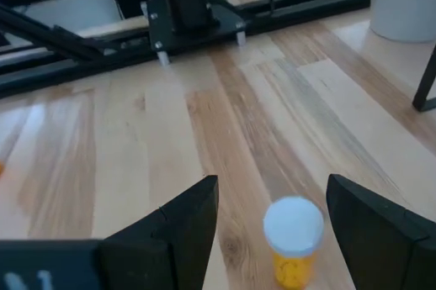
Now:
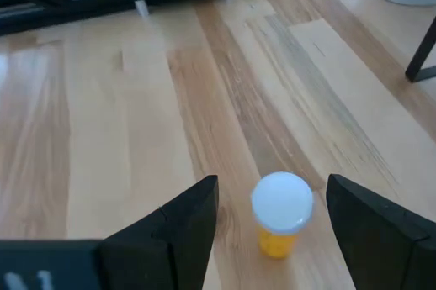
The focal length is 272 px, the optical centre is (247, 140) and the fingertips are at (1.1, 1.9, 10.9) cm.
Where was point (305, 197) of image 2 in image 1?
[315, 218]
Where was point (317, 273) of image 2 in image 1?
out of view
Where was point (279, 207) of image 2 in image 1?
[289, 228]
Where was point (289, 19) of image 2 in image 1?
[297, 61]
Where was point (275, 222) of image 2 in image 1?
[285, 243]
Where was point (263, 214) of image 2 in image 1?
[273, 236]
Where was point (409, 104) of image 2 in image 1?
[418, 133]
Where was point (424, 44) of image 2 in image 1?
[427, 74]
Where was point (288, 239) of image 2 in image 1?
[302, 267]
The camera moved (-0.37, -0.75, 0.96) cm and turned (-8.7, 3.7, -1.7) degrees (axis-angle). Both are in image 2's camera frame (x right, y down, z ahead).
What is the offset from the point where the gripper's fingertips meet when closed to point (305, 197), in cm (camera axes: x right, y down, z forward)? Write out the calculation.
In image 1: (315, 218)
Lens distortion: small
Corrected for the turn = (315, 218) rotated by (8.7, -3.7, 1.7) degrees = (293, 176)
Disparity in y = 176 − 197 = -21 px
Pixels from centre = 176 − 140 = 36 px
Depth = (focal length × move down − pixels from centre × move ahead) / disparity = (272 × (-0.75) − 36 × 0.96) / (-21) = (-204 − 34.56) / (-21) = -238.56 / (-21) = 11.4 cm
Right of the camera = (x − centre x) × depth / focal length = (305 − 247) × 11.4 / 272 = 2.4 cm
Down from the camera = (y − centre y) × depth / focal length = (197 − 140) × 11.4 / 272 = 2.4 cm
Offset = (right, down, depth) − fingertips = (2.4, 2.4, 11.4) − (1.1, 1.9, 10.9) = (1.3, 0.5, 0.5) cm
If I closed now, would that point be between the fingertips? yes
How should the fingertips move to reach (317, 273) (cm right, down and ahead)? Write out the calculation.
In image 1: out of view, so can't triangulate
Depth by eye ≈ 15.2 cm
Right of the camera = (x − centre x) × depth / focal length = (317 − 247) × 15.2 / 272 = 3.9 cm
Down from the camera = (y − centre y) × depth / focal length = (273 − 140) × 15.2 / 272 = 7.4 cm
Offset = (right, down, depth) − fingertips = (3.9, 7.4, 15.2) − (1.1, 1.9, 10.9) = (2.8, 5.5, 4.3) cm
If I closed now, would that point be between the fingertips? no
